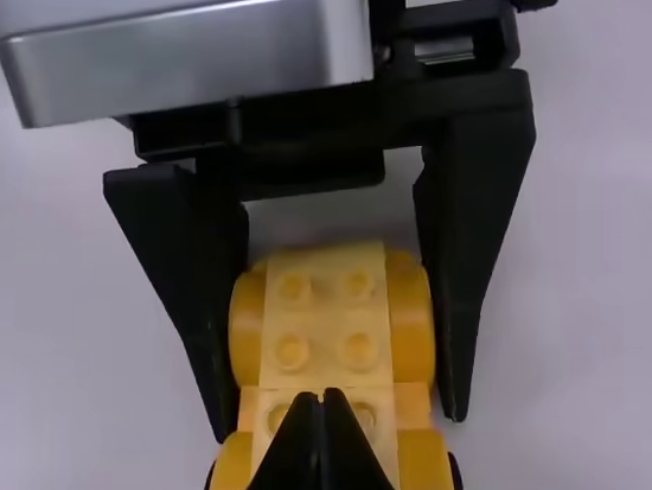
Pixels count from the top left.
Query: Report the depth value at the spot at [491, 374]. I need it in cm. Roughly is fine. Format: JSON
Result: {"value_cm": 14}
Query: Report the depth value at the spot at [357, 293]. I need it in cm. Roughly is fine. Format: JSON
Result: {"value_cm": 12}
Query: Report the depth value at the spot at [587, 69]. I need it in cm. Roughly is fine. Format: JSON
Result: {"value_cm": 20}
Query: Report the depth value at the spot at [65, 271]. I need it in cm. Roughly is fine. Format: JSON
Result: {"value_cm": 18}
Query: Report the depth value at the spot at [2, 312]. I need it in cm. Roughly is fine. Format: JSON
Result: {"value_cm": 17}
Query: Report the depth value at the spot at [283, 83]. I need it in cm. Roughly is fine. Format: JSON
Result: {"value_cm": 7}
